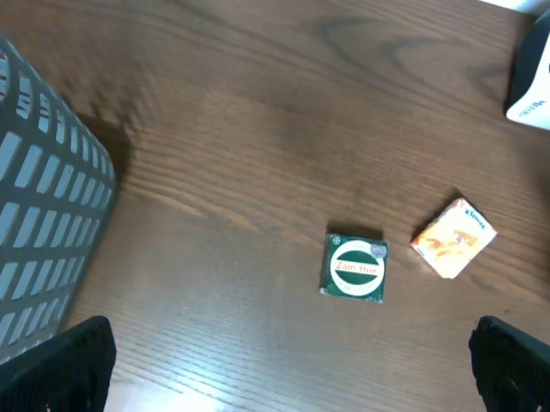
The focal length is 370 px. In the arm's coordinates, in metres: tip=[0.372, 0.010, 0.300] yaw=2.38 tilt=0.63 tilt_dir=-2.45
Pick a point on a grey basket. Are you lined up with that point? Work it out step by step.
Grey basket: pixel (17, 177)
Going straight down, the gripper lands at: (262, 286)
Gap right in the picture ≈ -0.142 m
Gap up in the picture ≈ 0.065 m
Picture right, in the arm's axes = (cos(yaw), sin(yaw)) = (cos(2.38), sin(2.38)) = (-0.724, 0.690)
Picture up, in the arm's axes = (-sin(yaw), cos(yaw)) = (-0.690, -0.724)
Move = gap right × picture right + gap up × picture up = -0.142 × (-0.724, 0.690) + 0.065 × (-0.690, -0.724) = (0.058, -0.145) m
Target = tip + move = (0.372, 0.010) + (0.058, -0.145) = (0.430, -0.135) m
Length of the move = √(0.058² + (-0.145)²) = 0.156 m
Lined up (within 0.02 m)? 0.156 ≥ 0.02, so no
